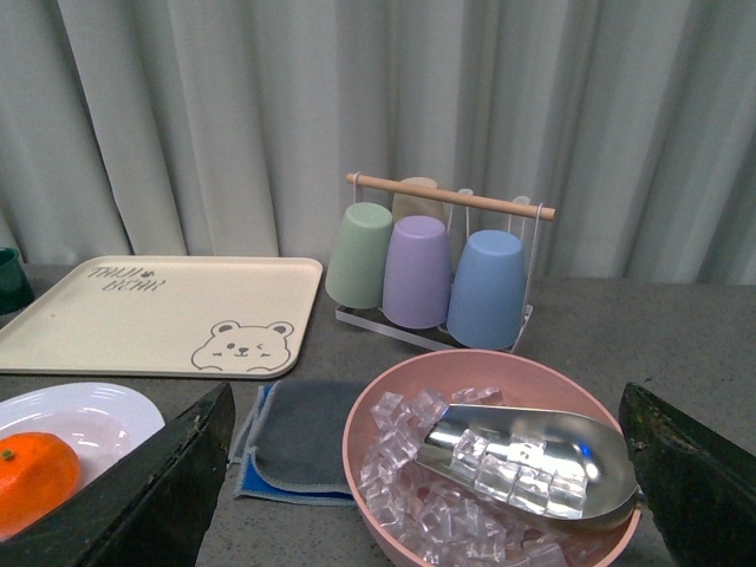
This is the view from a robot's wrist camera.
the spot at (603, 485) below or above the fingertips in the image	below
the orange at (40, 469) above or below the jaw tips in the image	below
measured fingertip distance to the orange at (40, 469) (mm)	395
